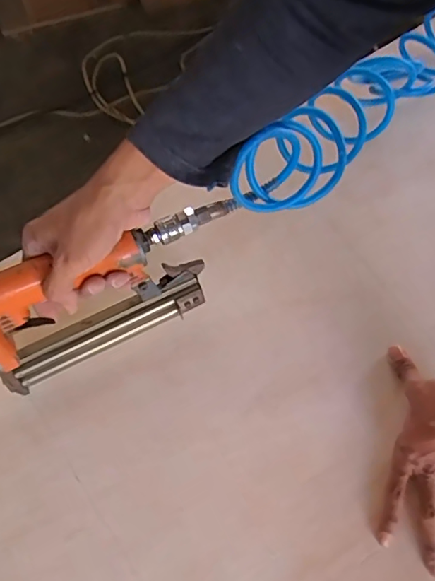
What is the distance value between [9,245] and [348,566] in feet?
2.974

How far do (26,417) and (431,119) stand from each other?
61.0cm

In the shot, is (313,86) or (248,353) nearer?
(313,86)

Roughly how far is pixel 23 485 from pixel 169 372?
178 millimetres

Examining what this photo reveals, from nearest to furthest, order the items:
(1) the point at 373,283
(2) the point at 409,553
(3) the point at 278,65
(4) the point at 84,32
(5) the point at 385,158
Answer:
(3) the point at 278,65, (2) the point at 409,553, (1) the point at 373,283, (5) the point at 385,158, (4) the point at 84,32

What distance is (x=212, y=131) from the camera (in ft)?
1.337

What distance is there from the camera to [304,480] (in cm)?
51.0

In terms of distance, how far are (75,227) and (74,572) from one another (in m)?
0.317

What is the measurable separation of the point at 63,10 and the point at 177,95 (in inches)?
44.54

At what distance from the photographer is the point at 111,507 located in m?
0.492

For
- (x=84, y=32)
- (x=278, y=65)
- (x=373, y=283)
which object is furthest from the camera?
(x=84, y=32)

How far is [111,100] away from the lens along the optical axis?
3.961 feet

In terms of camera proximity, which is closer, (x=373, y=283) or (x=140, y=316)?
(x=140, y=316)

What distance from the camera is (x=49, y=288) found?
42.2 cm

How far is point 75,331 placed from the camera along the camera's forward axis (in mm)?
507

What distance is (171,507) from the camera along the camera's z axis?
0.497 metres

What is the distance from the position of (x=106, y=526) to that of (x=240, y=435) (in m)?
0.155

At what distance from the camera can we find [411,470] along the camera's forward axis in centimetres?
49.8

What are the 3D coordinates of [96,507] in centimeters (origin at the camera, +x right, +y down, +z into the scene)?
(-11.6, 20.9, 49.1)

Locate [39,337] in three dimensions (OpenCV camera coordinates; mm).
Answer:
(-174, 47, 510)

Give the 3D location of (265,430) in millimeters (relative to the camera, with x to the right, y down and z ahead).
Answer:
(49, 144, 526)

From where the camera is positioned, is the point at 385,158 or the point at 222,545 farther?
the point at 385,158

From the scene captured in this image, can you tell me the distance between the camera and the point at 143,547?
482 mm
